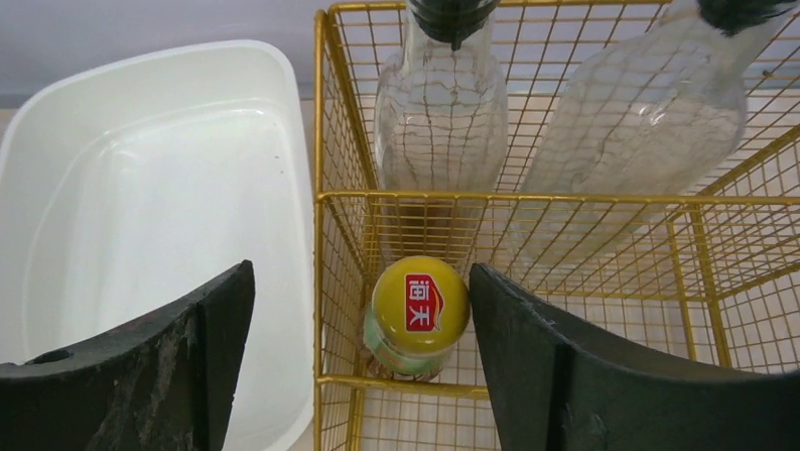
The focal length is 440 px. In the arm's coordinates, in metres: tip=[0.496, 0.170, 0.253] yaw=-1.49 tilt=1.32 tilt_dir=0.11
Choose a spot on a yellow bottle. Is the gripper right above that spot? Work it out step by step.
Yellow bottle: pixel (418, 309)
Spot straight below the gripper: (404, 359)
Gap right in the image ≈ 0.019 m
Gap up in the image ≈ -0.015 m (measured parallel to the ground, though from here the point appears above the landing spot)
Image right, in the arm's axes = (cos(yaw), sin(yaw)) = (cos(-1.49), sin(-1.49)) = (0.081, -0.997)
Image up, in the arm's axes = (-sin(yaw), cos(yaw)) = (0.997, 0.081)
Move = gap right · image right + gap up · image up = 0.019 · (0.081, -0.997) + (-0.015) · (0.997, 0.081) = (-0.013, -0.020) m
New position = tip + move = (0.496, 0.170) + (-0.013, -0.020) = (0.483, 0.150) m
Distance to move = √((-0.013)² + (-0.020)²) = 0.024 m
Lined up (within 0.02 m)? 0.024 ≥ 0.02, so no
